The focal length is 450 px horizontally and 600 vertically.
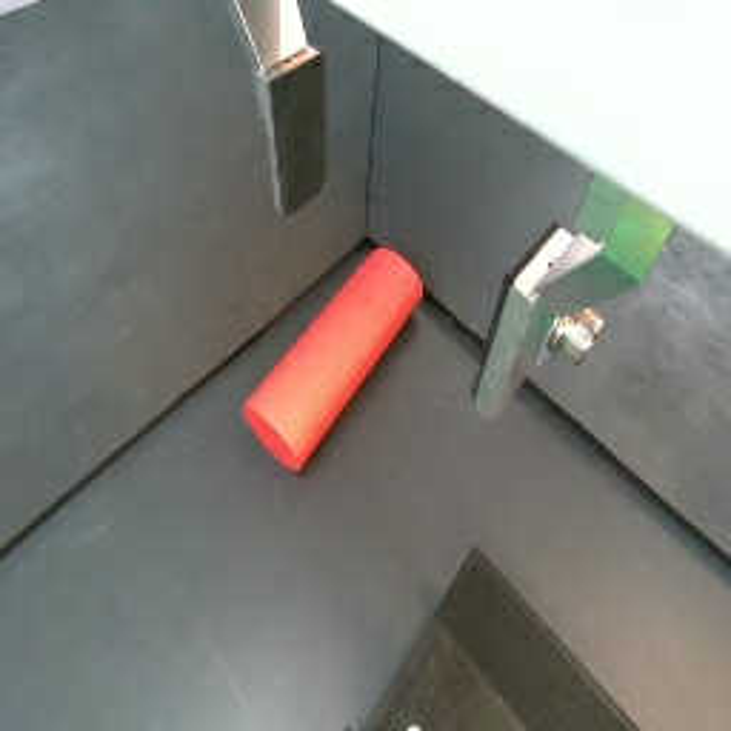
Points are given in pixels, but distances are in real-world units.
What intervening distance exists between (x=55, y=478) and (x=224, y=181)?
0.195 m

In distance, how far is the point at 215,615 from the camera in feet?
0.879

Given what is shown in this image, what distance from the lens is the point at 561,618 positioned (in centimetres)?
26.8

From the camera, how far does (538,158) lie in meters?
0.339

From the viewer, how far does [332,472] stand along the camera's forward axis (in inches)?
12.32

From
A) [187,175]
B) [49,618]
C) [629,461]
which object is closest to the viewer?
[49,618]

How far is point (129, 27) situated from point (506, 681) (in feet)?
1.280

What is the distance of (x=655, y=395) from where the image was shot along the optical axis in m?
0.296

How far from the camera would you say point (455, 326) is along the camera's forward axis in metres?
0.375

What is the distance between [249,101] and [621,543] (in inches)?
14.12

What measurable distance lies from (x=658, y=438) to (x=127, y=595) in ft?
1.148

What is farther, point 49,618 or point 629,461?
point 629,461

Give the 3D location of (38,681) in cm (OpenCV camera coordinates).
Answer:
(-18.1, 13.3, 25.1)

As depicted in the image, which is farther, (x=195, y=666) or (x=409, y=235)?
(x=409, y=235)

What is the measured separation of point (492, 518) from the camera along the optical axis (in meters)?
0.298

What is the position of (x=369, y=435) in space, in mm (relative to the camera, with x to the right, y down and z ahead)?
(9, 36, 326)

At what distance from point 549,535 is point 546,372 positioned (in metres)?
0.090

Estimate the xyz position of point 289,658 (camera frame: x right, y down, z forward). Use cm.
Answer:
(-3.9, 12.6, 25.7)

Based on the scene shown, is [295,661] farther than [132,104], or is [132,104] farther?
[132,104]

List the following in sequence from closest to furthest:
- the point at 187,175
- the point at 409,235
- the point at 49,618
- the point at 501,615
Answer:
the point at 501,615 → the point at 49,618 → the point at 187,175 → the point at 409,235

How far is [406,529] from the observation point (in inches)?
11.57

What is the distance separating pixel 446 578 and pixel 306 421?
116 millimetres

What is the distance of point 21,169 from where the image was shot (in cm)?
27.6
